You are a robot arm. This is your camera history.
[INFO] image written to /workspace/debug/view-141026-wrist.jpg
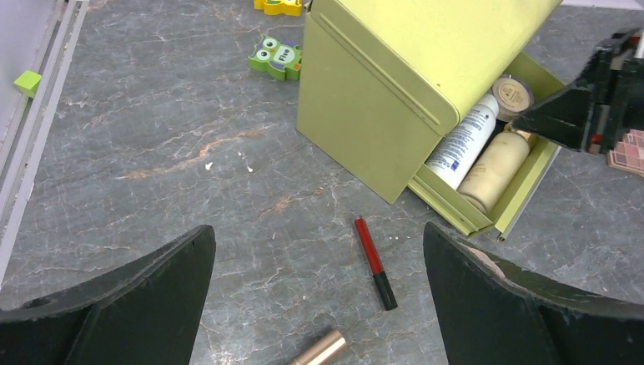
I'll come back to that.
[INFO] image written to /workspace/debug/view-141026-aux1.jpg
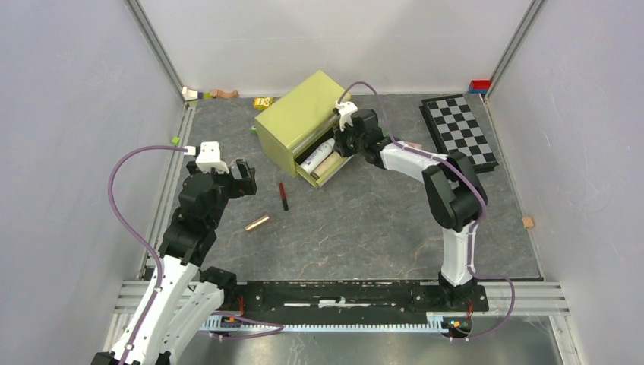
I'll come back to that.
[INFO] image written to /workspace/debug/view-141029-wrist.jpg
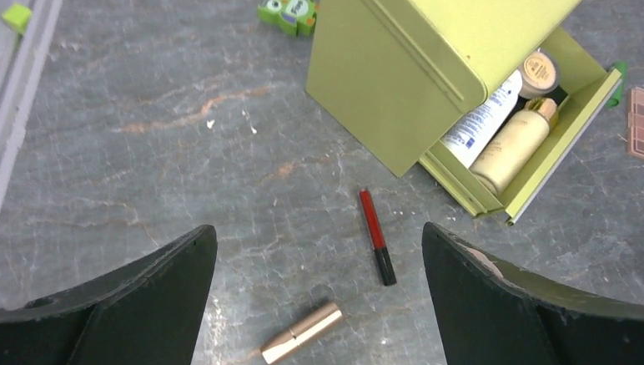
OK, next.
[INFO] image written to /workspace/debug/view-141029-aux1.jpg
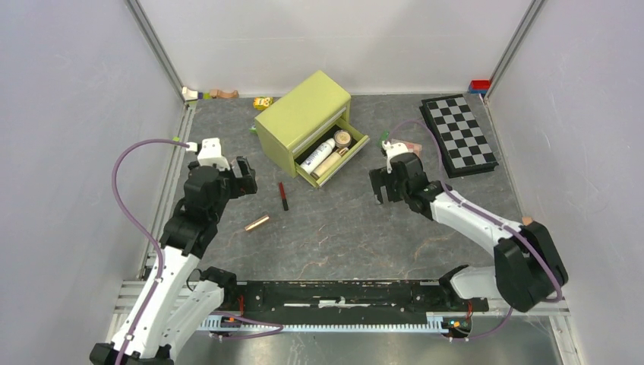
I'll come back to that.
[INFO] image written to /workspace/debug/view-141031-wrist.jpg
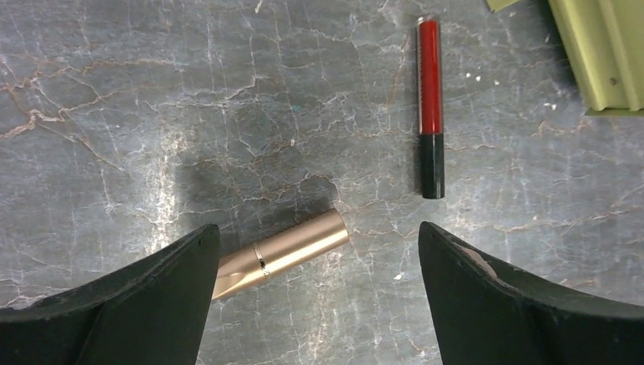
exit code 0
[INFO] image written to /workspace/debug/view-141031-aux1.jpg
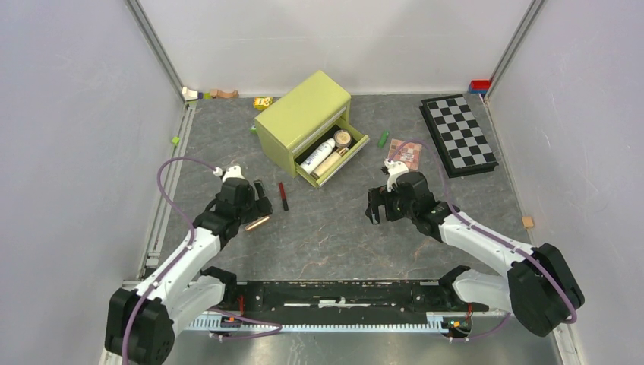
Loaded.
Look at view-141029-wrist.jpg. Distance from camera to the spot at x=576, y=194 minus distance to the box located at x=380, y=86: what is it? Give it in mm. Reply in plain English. The depth of the spot at x=576, y=194 exceeds that of the box located at x=380, y=86 by 115 mm.
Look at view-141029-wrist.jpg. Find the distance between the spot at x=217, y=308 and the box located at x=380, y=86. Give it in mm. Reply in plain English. Measured in 3D, the distance from the spot at x=217, y=308 to the box located at x=380, y=86 is 253 mm.
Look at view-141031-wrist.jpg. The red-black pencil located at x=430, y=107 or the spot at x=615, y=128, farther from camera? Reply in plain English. Between the red-black pencil located at x=430, y=107 and the spot at x=615, y=128, the object deeper in the scene is the spot at x=615, y=128.
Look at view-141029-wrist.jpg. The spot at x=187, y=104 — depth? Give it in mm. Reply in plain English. The depth at the spot at x=187, y=104 is 399 mm.
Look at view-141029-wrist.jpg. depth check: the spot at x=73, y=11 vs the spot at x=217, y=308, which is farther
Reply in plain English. Between the spot at x=73, y=11 and the spot at x=217, y=308, the object deeper in the scene is the spot at x=73, y=11.
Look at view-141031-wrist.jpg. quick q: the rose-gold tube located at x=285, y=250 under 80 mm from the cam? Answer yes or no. No.
